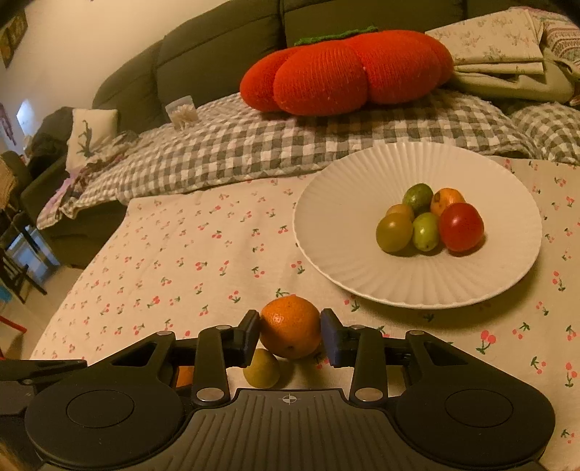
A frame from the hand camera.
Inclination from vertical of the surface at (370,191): 64 degrees
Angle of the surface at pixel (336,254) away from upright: 59 degrees
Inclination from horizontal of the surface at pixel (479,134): 15 degrees
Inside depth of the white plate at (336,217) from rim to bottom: 0.03 metres
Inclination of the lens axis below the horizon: 39 degrees
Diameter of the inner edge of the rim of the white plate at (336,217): 0.19 metres
